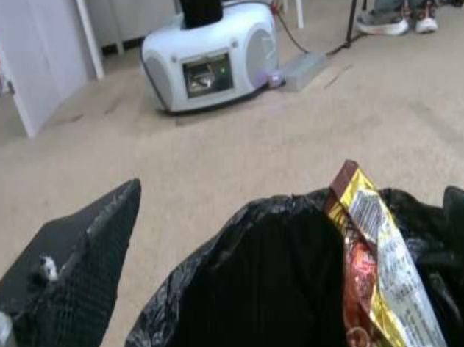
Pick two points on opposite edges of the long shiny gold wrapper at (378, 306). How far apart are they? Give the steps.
Physical span ≈ 6.5 cm
Edge pixels: (343, 319), (425, 290)
Span in the image = √((425 − 343)² + (319 − 290)²) = 87 px
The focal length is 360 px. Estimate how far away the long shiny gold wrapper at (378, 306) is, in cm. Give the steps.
Depth = focal length × physical span ÷ span in the image = 360 × 6.5 ÷ 87 = 26.9 cm
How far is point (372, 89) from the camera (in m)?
1.248
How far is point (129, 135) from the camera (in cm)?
137.6
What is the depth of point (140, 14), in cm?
241.2
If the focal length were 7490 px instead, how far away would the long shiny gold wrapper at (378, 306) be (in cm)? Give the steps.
Depth = focal length × physical span ÷ span in the image = 7490 × 6.5 ÷ 87 = 559.6 cm
